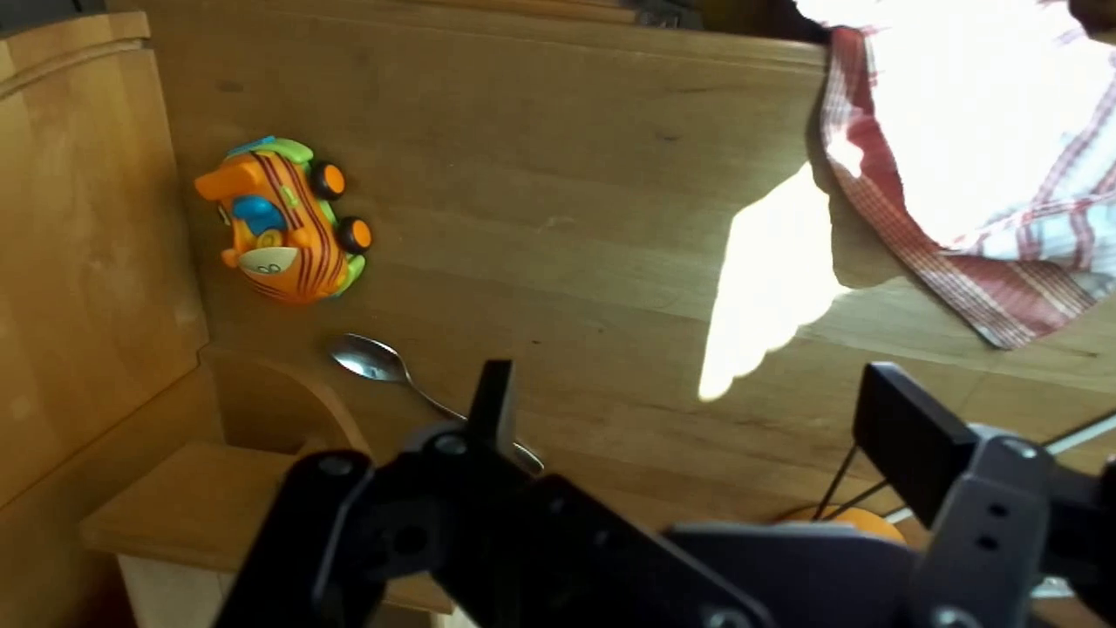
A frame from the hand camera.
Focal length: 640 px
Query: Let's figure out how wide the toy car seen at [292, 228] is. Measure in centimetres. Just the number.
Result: 9.6
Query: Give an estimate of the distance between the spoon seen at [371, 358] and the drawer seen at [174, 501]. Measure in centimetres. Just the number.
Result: 19.4
